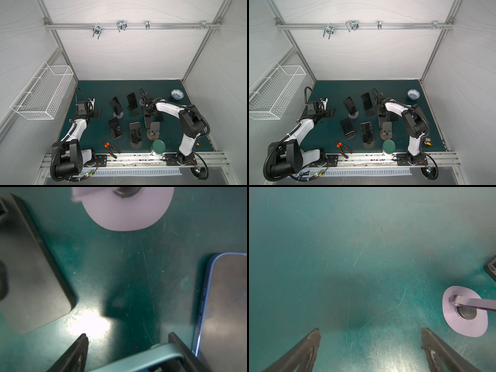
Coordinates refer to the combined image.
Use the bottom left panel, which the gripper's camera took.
Looking at this photo, what's the depth of the blue-edged phone located at 240,314?
A. 2.4 in
B. 3.9 in
B. 3.9 in

Would you say point 239,200 lies more than 2.5 in from where the camera is?
A. No
B. Yes
B. Yes

Under 2 in from the camera, point 13,201?
A. No
B. Yes
A. No

distance from camera to point 192,255?
A. 0.9 in
B. 3.9 in
C. 8.1 in
D. 1.8 in
B. 3.9 in

